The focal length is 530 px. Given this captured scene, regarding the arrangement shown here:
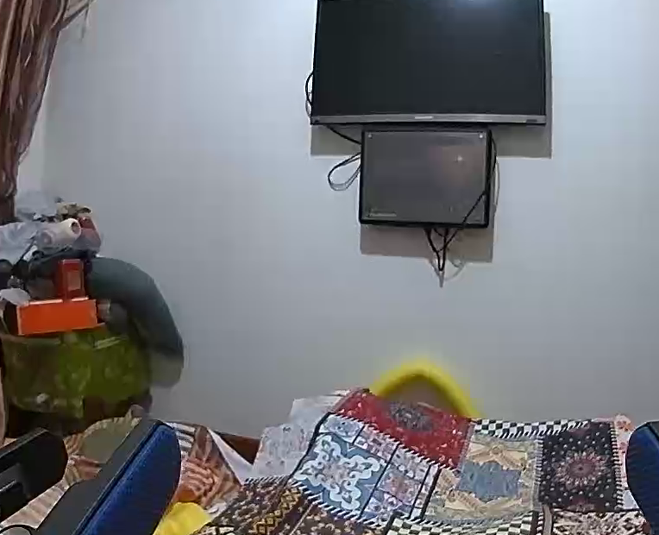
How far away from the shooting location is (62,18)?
2.071 meters

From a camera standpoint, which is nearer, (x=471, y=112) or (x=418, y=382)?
(x=471, y=112)

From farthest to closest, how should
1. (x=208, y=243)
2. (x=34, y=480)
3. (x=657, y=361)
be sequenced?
(x=208, y=243) → (x=657, y=361) → (x=34, y=480)

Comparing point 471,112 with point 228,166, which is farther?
point 228,166

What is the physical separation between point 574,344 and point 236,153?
4.232 feet

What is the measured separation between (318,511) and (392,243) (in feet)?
3.493

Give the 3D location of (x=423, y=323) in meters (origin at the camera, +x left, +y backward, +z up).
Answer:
(-0.295, -1.653, -0.175)

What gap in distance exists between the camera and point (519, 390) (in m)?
1.565

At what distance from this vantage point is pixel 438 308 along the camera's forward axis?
1.633m

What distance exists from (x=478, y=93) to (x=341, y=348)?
3.013 feet

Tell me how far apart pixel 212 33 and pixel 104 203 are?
79.8 cm

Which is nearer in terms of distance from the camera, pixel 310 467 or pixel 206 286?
pixel 310 467

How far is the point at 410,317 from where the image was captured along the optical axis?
65.63 inches

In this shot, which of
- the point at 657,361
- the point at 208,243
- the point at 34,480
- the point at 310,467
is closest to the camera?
the point at 34,480

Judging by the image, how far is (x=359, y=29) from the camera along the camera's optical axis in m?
1.579

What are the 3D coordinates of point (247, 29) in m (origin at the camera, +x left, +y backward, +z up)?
(0.317, -1.789, 0.856)

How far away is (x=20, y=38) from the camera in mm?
1862

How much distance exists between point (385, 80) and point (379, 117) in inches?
4.70

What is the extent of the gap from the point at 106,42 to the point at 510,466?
2.180 meters

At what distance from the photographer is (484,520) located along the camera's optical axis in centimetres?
69.1

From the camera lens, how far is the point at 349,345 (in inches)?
68.62

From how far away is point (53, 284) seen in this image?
1.607 m

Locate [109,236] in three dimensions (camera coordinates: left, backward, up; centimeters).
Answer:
(89.8, -204.7, 12.9)
